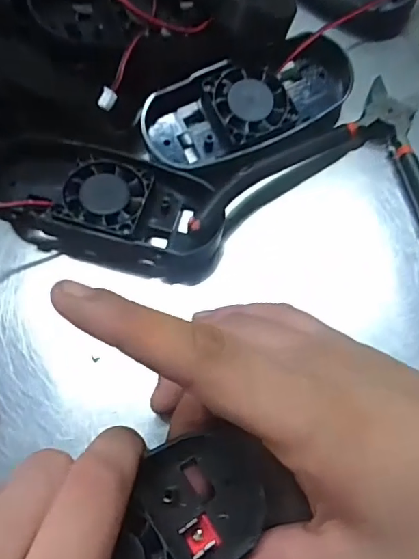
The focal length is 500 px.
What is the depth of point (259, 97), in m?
0.25
